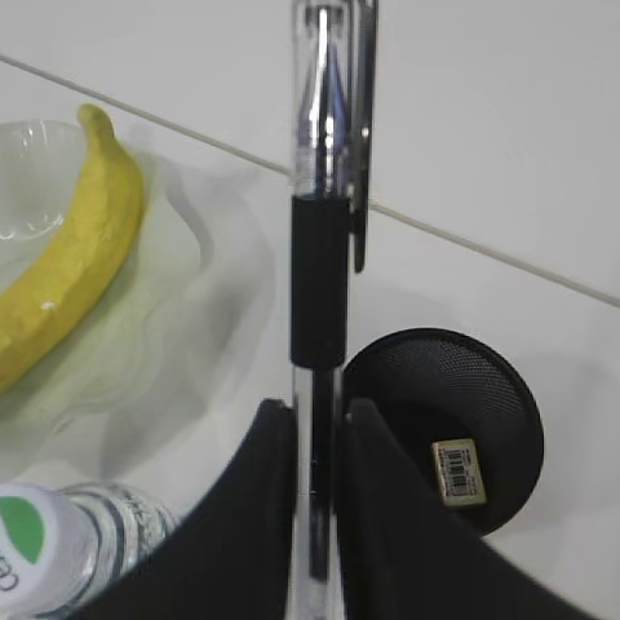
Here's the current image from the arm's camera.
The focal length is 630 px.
the pale-yellow eraser at [457, 469] end-to-end length (mm): 34
depth at the pale-yellow eraser at [457, 469] (mm): 323
the pale-yellow eraser at [457, 469] grasp width (mm): 22
the pen holder at [487, 389] depth (from camera) (mm): 281
